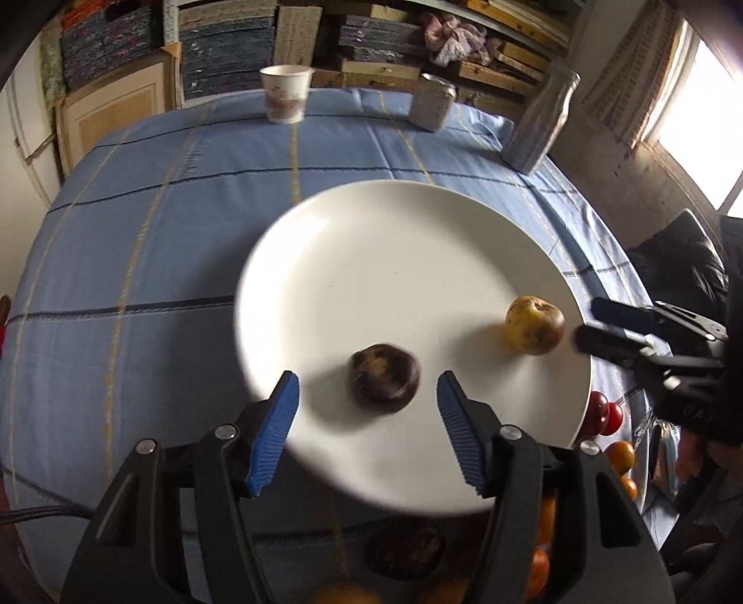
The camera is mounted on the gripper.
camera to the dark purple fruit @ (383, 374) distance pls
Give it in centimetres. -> 14.6
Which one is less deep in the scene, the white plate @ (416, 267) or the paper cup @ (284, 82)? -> white plate
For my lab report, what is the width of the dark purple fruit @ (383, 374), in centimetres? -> 3.9
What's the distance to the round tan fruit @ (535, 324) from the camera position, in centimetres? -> 16.3
